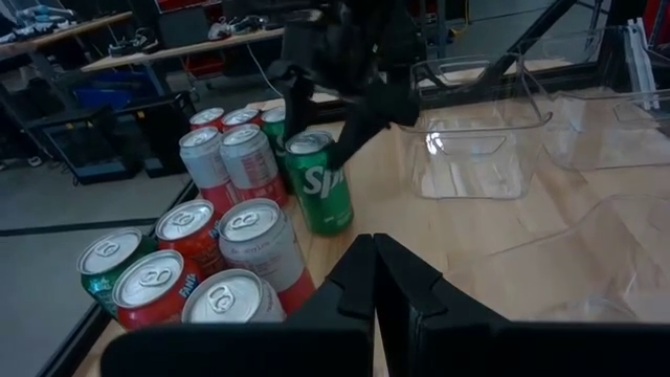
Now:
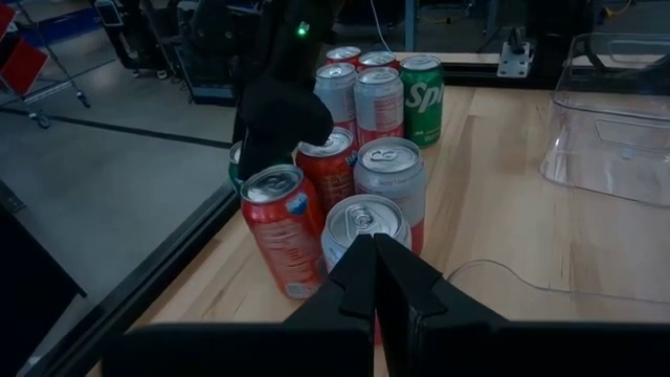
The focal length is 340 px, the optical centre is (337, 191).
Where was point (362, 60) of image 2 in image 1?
[225, 120]
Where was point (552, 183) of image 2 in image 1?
[423, 199]
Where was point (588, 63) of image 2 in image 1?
[432, 83]
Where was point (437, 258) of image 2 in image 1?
hidden
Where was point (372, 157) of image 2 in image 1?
[233, 226]
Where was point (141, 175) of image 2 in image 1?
[24, 282]
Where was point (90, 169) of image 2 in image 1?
out of view
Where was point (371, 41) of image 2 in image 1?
[260, 88]
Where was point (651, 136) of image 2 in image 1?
[484, 142]
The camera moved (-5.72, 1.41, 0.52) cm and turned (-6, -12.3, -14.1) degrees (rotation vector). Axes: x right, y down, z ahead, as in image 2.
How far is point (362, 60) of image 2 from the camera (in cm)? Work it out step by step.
Match in image 1: (225, 120)
Lens distortion: small
Without the rotation = (225, 120) rotated by (6, 12.3, 14.1) degrees = (323, 69)
Parallax in x = 323 - 362 = -39 px
Pixels from centre = 323 - 337 = -14 px
Depth = (focal length * move right - pixels from centre * move ahead) / parallax = (340 * (-5.72) - (-14) * 0.52) / (-39) = (-1944.8 - (-7.28)) / (-39) = -1937.52 / (-39) = 49.7 cm
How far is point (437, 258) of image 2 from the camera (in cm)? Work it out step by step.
Match in image 1: hidden, so can't triangulate
Depth ≈ 35.6 cm
